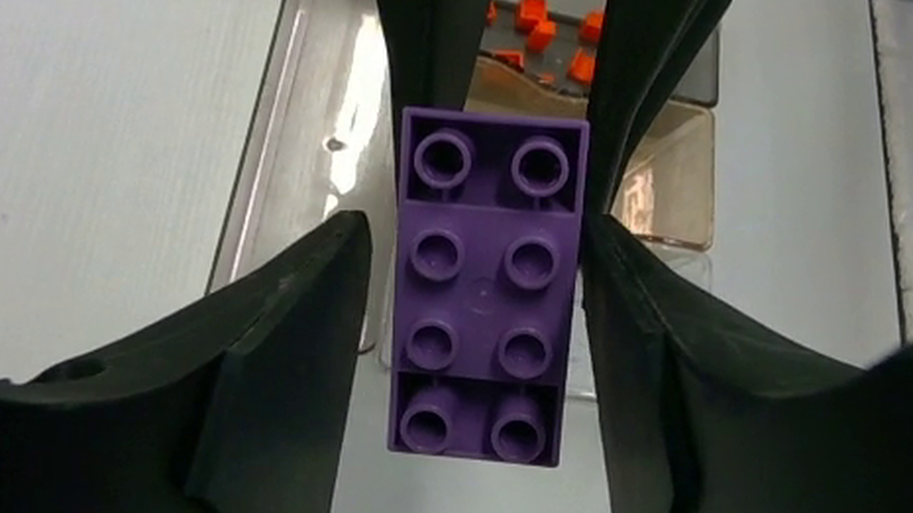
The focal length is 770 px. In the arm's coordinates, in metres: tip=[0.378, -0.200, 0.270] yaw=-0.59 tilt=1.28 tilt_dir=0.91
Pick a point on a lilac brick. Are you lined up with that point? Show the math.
Lilac brick: pixel (489, 183)
Spot straight below the gripper: (471, 230)
Error right in the image ≈ -0.001 m
Error up in the image ≈ 0.003 m
Image right, in the arm's axes = (cos(yaw), sin(yaw)) = (cos(-0.59), sin(-0.59)) = (0.831, -0.556)
Image up, in the arm's axes = (-sin(yaw), cos(yaw)) = (0.556, 0.831)
Move = error right × image right + error up × image up = -0.001 × (0.831, -0.556) + 0.003 × (0.556, 0.831) = (0.001, 0.003) m
New position = tip + move = (0.378, -0.200) + (0.001, 0.003) = (0.379, -0.197) m
Length of the move = √(0.001² + 0.003²) = 0.003 m
Lined up (within 0.02 m)? 0.003 < 0.02, so yes
